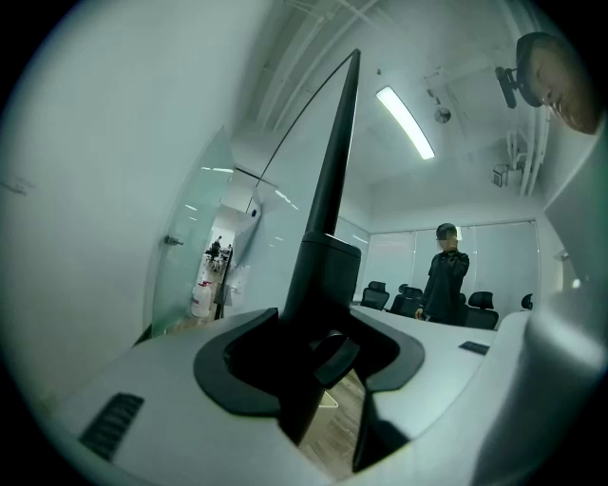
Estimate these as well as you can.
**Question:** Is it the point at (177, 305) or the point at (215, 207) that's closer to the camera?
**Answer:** The point at (177, 305)

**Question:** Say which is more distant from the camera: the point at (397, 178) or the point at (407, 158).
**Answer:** The point at (397, 178)

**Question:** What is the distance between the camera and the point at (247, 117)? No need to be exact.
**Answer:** 207 centimetres

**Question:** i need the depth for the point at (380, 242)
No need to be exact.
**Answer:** 321 centimetres

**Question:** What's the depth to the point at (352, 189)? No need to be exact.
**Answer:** 327 centimetres

